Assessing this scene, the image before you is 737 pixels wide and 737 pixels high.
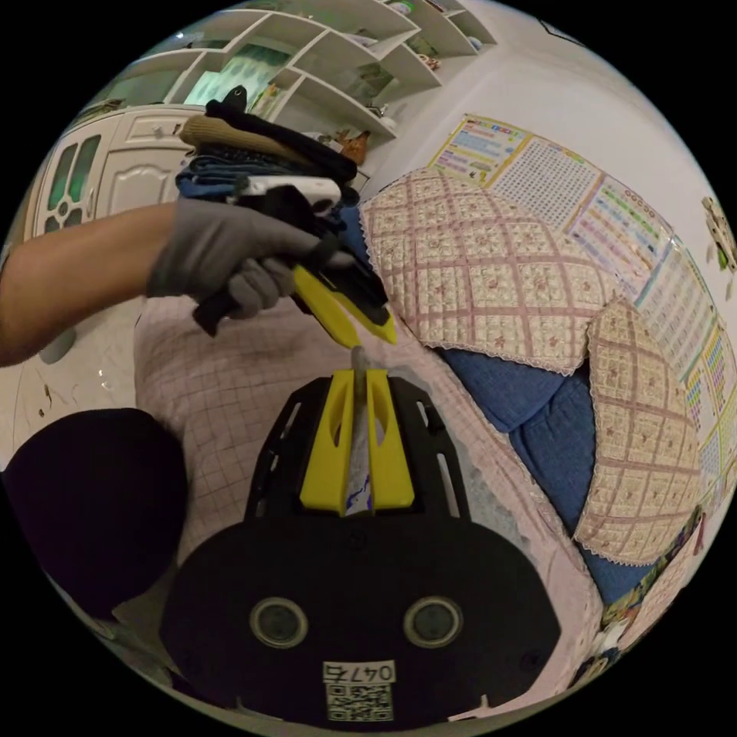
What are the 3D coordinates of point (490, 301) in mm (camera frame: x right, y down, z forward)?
(371, -206, 579)

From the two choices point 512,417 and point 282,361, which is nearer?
point 282,361

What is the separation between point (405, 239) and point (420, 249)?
0.278ft

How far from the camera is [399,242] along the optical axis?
73.4 cm

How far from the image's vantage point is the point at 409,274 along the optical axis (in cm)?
70.5

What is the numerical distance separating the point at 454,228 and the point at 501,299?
13.02 inches

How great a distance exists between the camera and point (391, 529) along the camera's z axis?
0.046 metres

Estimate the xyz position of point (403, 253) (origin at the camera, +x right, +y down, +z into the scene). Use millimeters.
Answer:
(126, -421, 720)

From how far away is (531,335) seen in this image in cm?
52.6

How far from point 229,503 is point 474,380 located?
658mm

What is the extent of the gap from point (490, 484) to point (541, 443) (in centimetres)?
29.2

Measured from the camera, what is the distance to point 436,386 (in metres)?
0.527

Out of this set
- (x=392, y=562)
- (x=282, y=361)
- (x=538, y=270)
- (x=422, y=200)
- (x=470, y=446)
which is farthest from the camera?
(x=422, y=200)

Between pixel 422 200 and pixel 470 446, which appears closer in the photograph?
pixel 470 446

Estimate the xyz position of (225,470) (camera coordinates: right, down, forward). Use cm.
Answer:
(-16.2, 11.4, 19.6)

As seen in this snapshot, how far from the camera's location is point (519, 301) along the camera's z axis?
21.54 inches

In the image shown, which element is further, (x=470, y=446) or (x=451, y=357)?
(x=451, y=357)

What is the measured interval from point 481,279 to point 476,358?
0.257 metres

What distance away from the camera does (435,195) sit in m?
0.727

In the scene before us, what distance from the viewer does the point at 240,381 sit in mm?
281

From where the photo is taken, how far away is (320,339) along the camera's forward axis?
1.415 ft

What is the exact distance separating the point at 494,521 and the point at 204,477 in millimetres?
494

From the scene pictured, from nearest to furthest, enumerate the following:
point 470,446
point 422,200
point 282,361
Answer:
point 282,361, point 470,446, point 422,200
